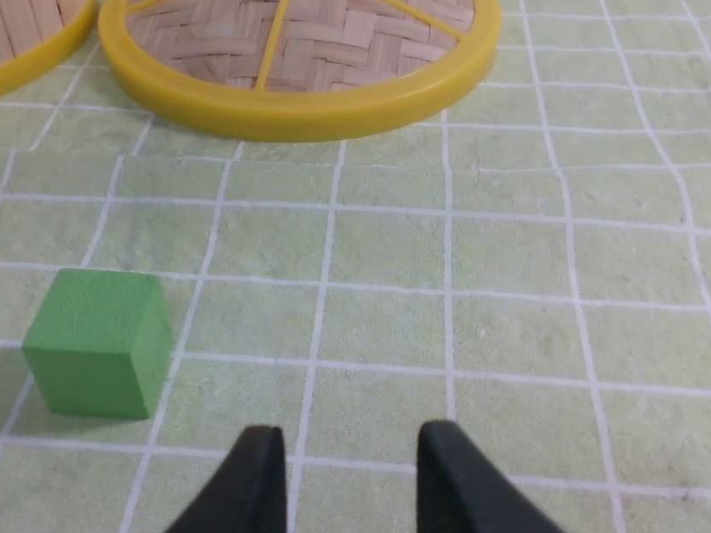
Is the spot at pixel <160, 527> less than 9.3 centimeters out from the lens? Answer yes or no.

no

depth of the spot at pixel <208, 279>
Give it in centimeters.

29.8

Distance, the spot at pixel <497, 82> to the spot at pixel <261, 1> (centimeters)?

12.7

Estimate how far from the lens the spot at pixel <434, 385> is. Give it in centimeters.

26.2

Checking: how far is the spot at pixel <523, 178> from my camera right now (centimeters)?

33.9

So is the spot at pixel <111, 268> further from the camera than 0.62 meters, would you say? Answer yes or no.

no

